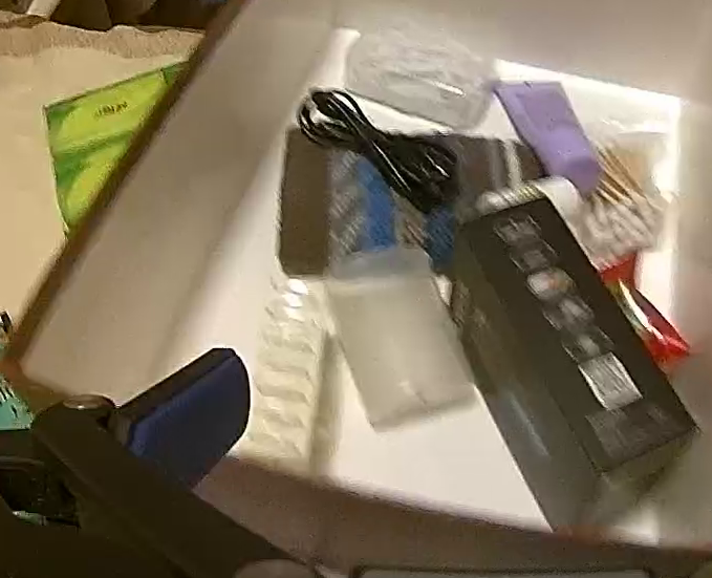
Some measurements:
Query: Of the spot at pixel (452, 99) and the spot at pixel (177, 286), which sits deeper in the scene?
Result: spot at pixel (452, 99)
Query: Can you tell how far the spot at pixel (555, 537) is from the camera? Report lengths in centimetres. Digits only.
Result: 20.5
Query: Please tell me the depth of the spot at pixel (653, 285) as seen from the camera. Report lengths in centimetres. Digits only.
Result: 39.2
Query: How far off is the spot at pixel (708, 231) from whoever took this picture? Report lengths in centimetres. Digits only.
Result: 33.8
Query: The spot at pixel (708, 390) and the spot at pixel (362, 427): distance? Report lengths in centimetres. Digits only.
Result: 15.3
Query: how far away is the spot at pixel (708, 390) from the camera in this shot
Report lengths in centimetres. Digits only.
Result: 28.4
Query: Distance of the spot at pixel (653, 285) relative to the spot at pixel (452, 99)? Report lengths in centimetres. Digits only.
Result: 15.9
